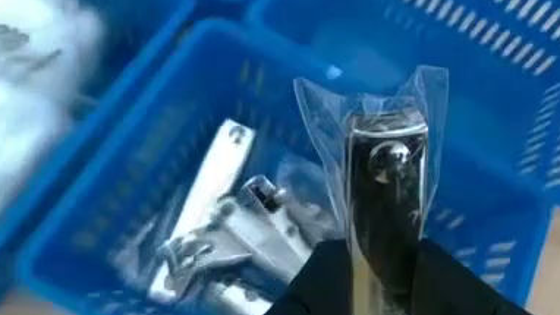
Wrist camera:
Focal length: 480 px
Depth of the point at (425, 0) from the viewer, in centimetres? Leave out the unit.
25.2
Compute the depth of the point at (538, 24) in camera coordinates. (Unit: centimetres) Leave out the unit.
22.8
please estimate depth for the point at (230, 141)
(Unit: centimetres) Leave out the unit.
20.9
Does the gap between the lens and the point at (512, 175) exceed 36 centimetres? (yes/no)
No
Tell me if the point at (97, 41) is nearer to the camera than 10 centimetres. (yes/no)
No
